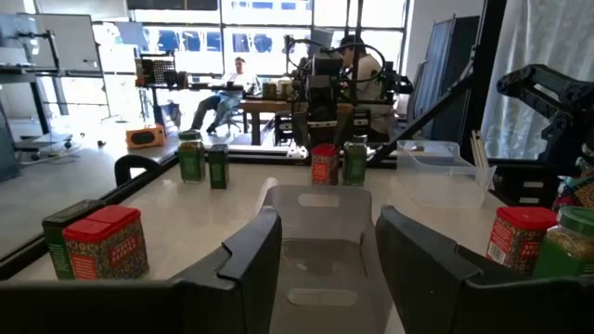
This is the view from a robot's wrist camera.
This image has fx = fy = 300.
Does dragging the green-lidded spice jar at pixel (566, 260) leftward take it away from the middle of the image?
no
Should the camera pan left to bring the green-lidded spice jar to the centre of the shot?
no
